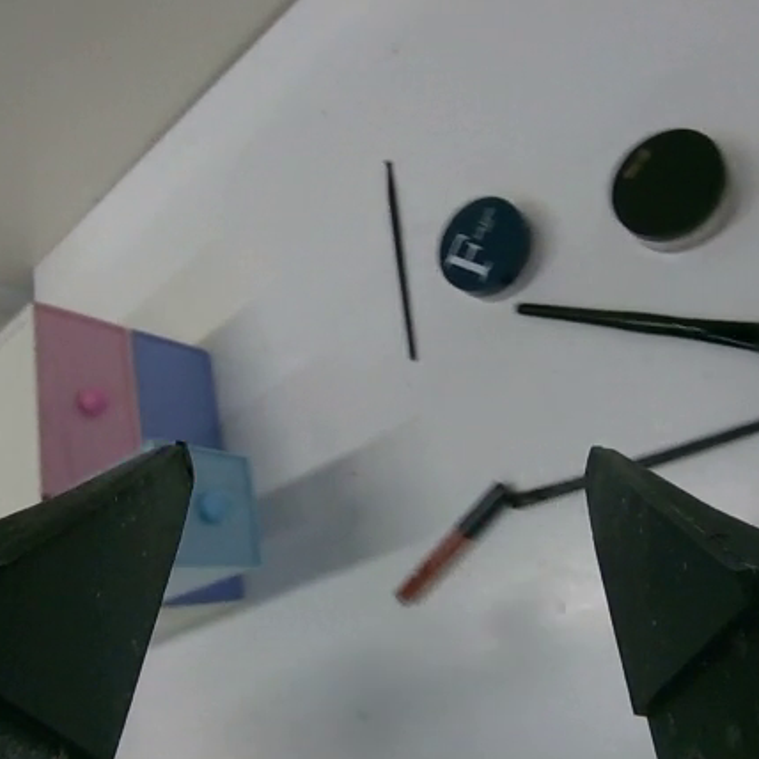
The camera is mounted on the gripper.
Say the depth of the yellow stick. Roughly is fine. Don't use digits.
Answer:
Not in frame.
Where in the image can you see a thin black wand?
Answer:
(733, 433)
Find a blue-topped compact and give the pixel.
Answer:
(486, 245)
